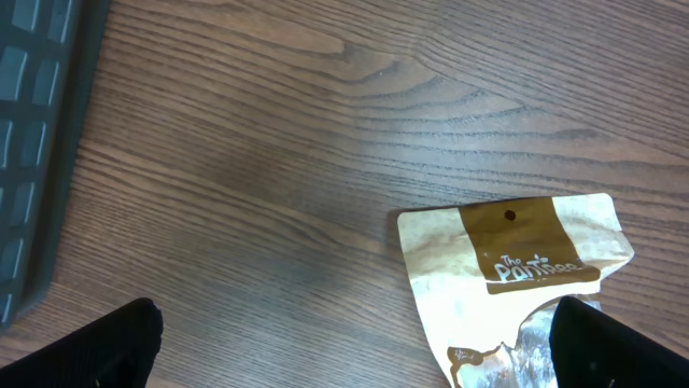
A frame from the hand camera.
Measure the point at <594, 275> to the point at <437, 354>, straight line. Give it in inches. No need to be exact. They're about 4 inches apart.
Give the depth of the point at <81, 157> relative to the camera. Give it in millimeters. 252 millimeters or so.
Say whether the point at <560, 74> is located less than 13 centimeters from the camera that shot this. no
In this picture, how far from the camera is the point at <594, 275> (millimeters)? Maybe 211 millimeters.
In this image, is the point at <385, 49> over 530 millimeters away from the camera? no
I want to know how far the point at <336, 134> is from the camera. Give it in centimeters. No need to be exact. Roughly 25 centimeters.
